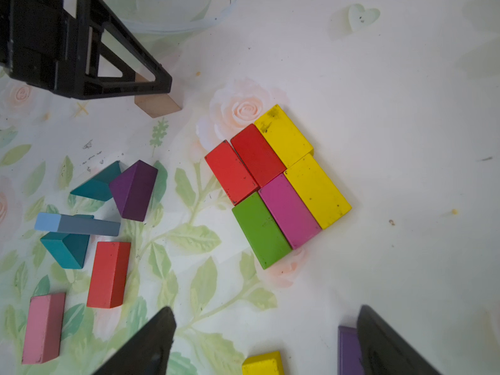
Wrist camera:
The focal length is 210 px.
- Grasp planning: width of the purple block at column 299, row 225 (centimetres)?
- 2.8 cm.
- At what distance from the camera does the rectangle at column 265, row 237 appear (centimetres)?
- 18.8 cm.
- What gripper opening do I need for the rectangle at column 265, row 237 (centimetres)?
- 2.9 cm.
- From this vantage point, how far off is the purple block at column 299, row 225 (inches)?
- 7.2 in.
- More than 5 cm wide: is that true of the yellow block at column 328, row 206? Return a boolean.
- False
